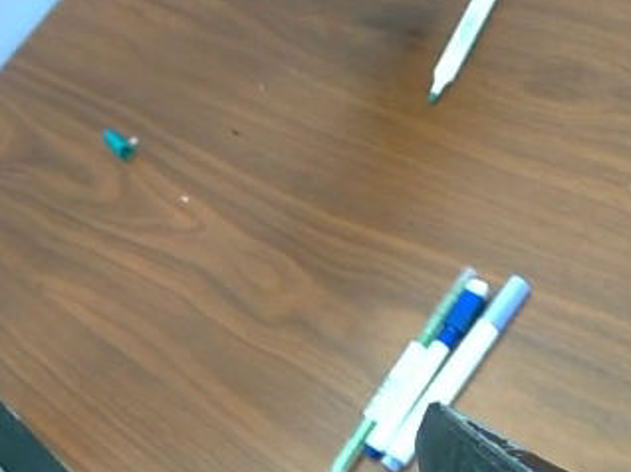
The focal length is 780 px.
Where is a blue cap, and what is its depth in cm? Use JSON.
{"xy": [510, 298], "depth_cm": 40.7}
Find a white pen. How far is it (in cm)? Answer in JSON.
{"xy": [483, 0], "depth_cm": 50.7}
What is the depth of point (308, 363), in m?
0.455
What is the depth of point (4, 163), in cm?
67.6
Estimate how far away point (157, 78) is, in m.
0.633
